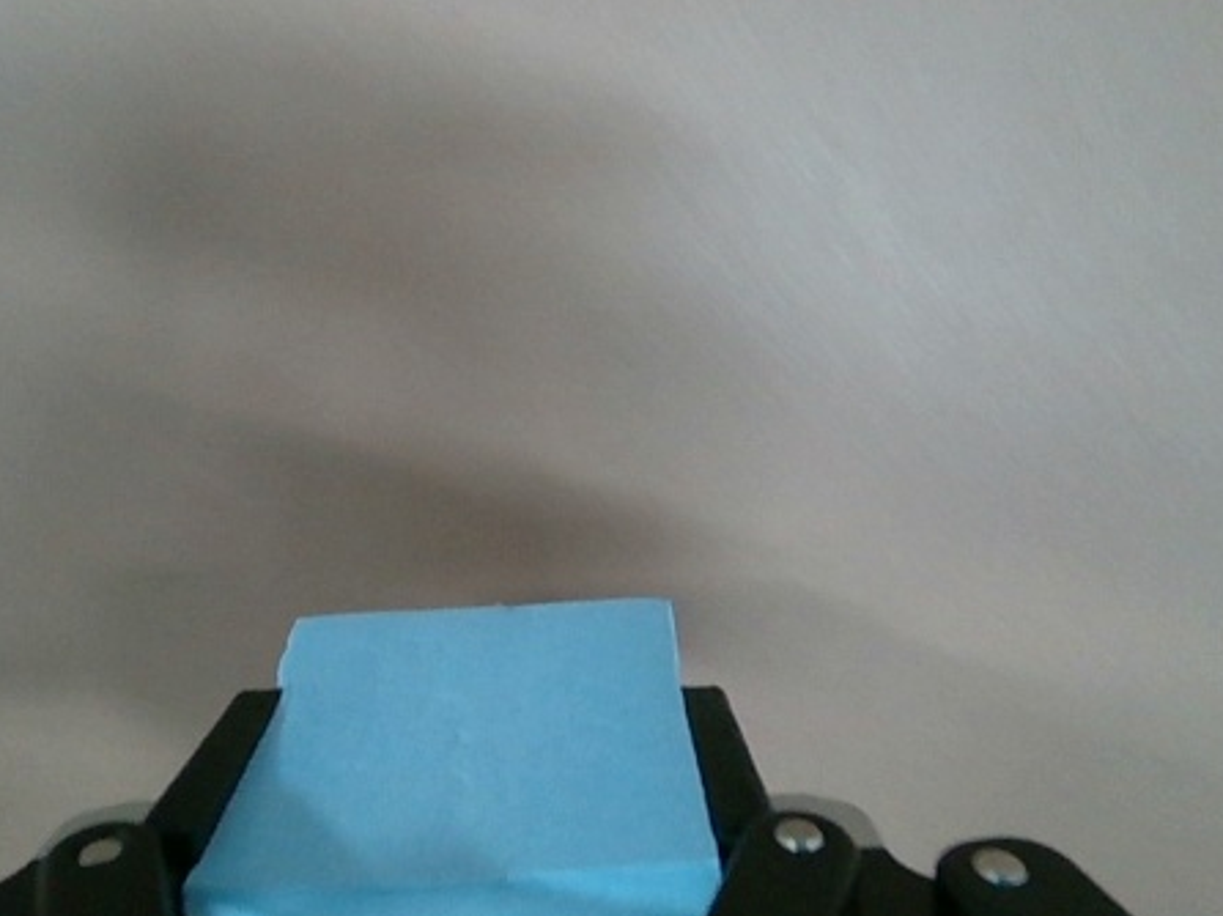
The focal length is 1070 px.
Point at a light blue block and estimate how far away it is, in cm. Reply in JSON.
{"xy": [467, 815], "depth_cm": 12.0}
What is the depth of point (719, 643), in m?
0.21
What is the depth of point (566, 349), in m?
0.20
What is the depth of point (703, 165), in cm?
19.2
